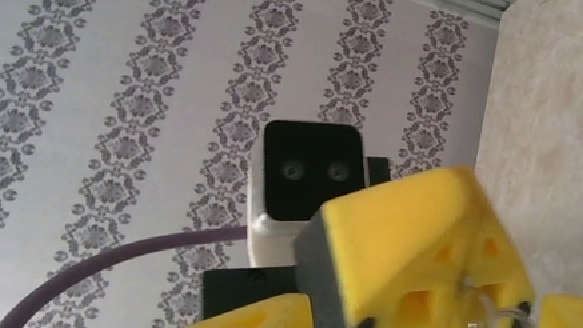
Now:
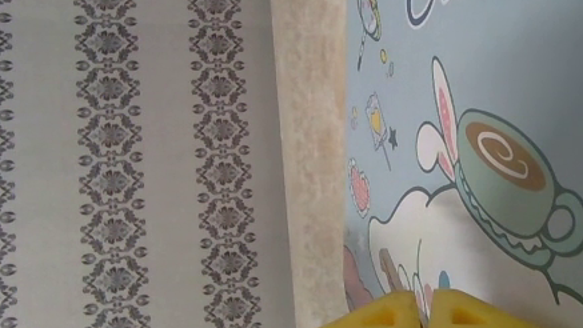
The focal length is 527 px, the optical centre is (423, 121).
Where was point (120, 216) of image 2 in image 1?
hidden
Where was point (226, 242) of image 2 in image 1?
hidden
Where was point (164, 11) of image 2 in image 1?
[407, 31]
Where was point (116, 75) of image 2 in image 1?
[359, 71]
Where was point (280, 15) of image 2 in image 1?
[509, 55]
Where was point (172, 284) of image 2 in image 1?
hidden
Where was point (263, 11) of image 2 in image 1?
[481, 52]
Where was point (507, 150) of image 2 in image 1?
out of view
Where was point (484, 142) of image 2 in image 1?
out of view
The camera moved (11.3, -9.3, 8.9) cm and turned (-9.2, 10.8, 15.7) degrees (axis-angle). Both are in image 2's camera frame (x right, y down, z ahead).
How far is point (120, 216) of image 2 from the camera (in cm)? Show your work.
Same point in image 1: hidden, so can't triangulate
Depth ≈ 64.7 cm
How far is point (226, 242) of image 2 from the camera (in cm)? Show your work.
Same point in image 1: hidden, so can't triangulate
Depth ≈ 69.3 cm
